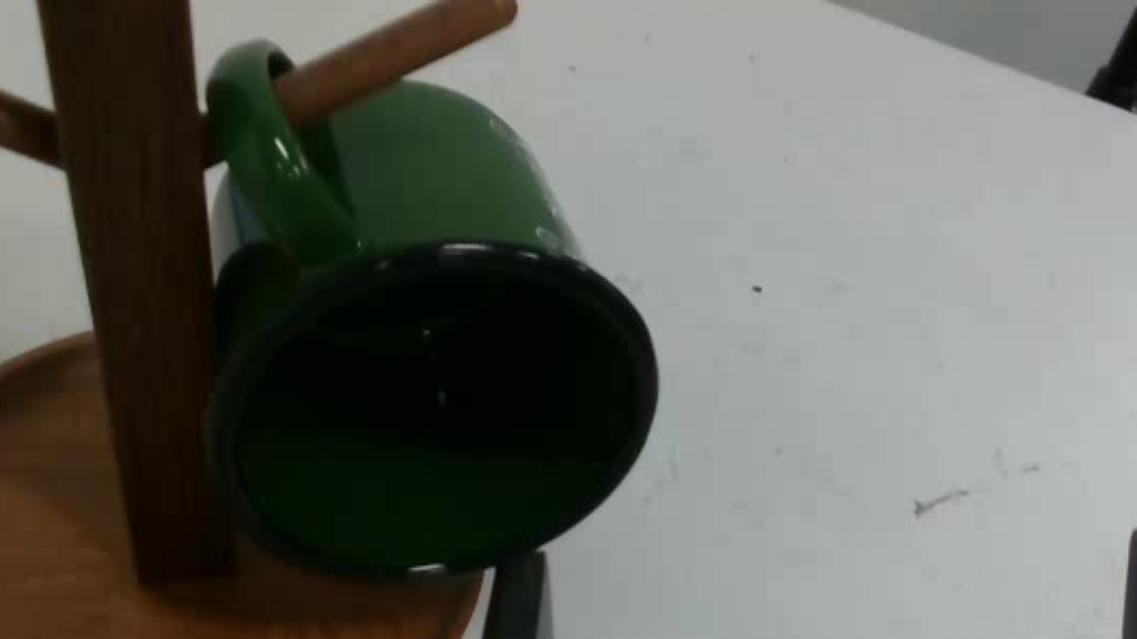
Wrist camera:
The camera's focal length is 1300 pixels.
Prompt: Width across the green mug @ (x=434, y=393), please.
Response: about 84 millimeters

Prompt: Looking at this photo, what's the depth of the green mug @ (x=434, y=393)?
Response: about 338 millimeters

